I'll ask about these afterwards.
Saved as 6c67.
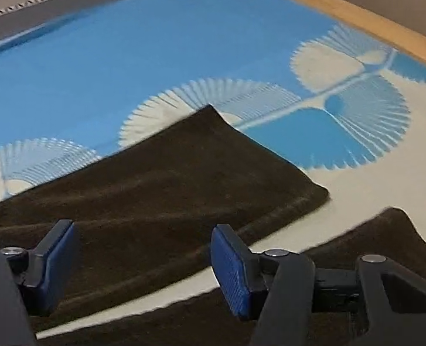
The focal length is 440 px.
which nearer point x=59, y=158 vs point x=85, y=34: point x=59, y=158
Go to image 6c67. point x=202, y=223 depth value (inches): 18.7
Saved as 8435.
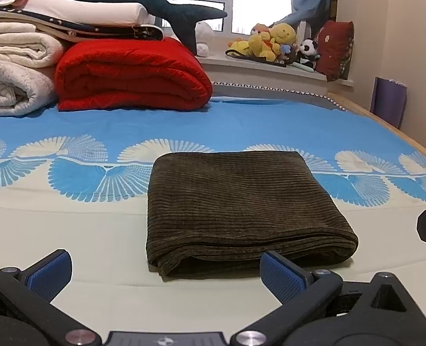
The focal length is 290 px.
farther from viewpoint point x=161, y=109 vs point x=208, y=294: point x=161, y=109
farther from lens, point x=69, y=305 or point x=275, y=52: point x=275, y=52
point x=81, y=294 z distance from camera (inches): 12.7
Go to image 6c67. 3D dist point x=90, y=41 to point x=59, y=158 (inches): 16.7
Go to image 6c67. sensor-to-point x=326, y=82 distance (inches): 26.6
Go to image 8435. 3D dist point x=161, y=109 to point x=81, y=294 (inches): 33.2
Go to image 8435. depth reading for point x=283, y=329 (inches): 2.5
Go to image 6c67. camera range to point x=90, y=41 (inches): 36.3
